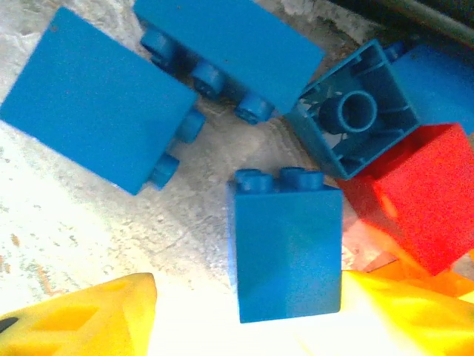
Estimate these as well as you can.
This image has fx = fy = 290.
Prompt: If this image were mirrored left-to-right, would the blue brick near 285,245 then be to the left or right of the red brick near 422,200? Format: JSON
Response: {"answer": "right"}

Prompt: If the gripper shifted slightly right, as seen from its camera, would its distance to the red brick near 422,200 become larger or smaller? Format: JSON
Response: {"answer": "smaller"}

